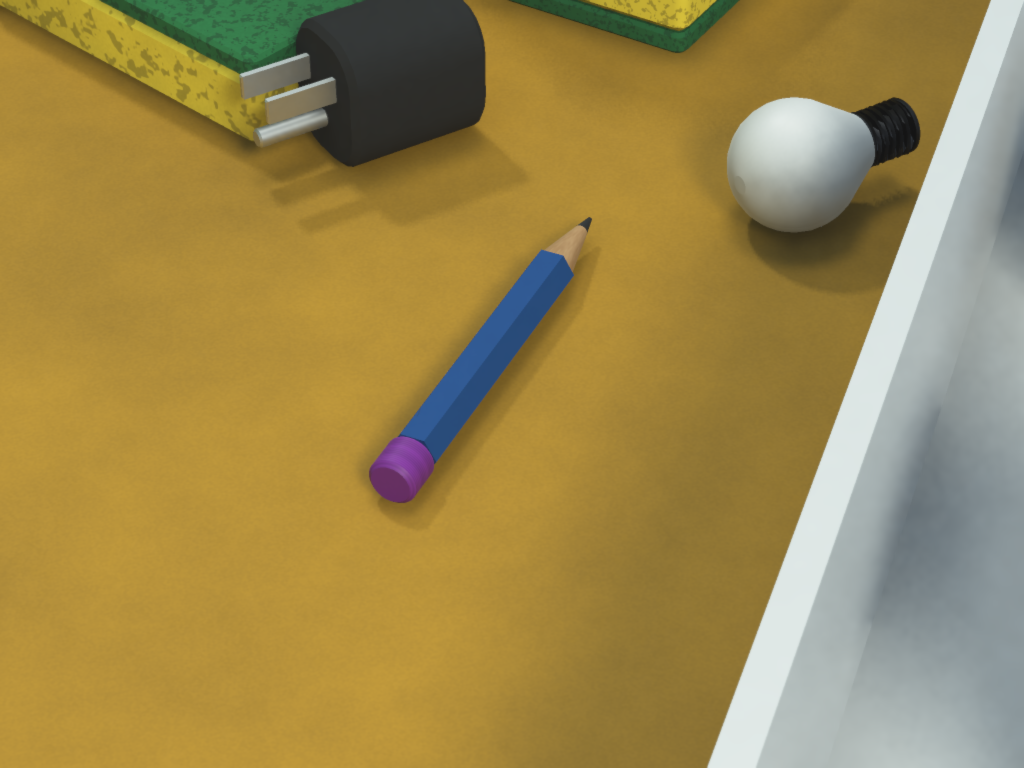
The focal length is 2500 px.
The bulb near [812, 158] nearer to the lens than pixel [550, 695]?
A. Yes
B. No

B. No

What is the direct line distance between pixel [278, 111] and the bulb near [812, 158]?
A. 8 centimeters
B. 12 centimeters
C. 6 centimeters

B. 12 centimeters

Is pixel [118, 656] less than 30 centimeters from the camera?
A. No
B. Yes

A. No

What is the depth value of the pencil near [475, 371]?
A. 37 centimeters
B. 53 centimeters

B. 53 centimeters

From the pencil near [475, 371], how far is pixel [118, 656]?
A. 10 centimeters
B. 34 centimeters
C. 19 centimeters
D. 63 centimeters

A. 10 centimeters

How far apart are the plug near [376, 78] and pixel [470, 101] in real space, point to point? Round it.

3 centimeters

